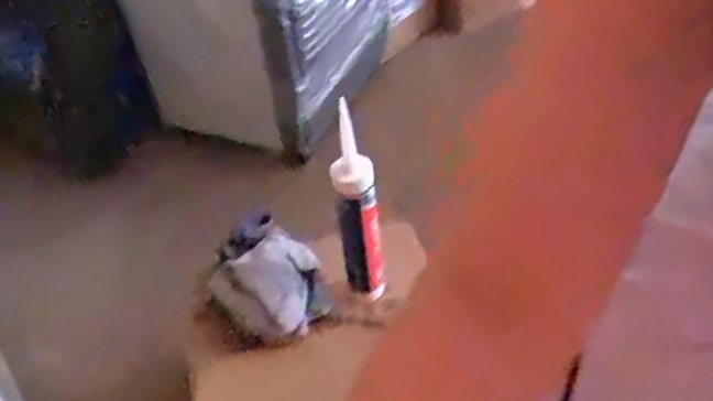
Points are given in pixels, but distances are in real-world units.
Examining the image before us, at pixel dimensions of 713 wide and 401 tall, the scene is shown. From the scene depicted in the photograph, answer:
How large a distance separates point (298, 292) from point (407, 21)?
98.8cm

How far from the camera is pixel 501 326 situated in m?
0.905

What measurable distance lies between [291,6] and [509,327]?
24.75 inches

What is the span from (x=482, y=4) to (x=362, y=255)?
46.04 inches

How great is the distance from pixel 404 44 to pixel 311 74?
1.710 feet

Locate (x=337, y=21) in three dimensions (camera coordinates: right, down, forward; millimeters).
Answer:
(-36, -336, 1292)

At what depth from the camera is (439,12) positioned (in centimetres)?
178.0

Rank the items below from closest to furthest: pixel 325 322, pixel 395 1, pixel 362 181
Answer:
pixel 362 181 → pixel 325 322 → pixel 395 1

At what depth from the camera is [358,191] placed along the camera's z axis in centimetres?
80.1

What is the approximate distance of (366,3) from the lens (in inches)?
55.18

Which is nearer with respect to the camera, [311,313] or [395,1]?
[311,313]

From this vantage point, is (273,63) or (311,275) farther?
(273,63)

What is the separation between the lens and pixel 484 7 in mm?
1832

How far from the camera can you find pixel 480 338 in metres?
0.898

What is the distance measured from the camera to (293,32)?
116.1 cm

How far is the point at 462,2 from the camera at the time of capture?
5.890ft

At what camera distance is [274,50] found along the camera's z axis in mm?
1159

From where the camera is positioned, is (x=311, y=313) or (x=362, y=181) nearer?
(x=362, y=181)

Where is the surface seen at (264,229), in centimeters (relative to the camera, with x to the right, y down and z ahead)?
(-13.1, 4.2, 98.2)

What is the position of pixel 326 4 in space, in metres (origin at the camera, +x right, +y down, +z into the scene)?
(-0.054, -0.349, 1.226)

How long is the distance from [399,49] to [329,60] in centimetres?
45.0

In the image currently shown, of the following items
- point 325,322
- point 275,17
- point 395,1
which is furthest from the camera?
point 395,1

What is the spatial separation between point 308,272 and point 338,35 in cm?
56.1
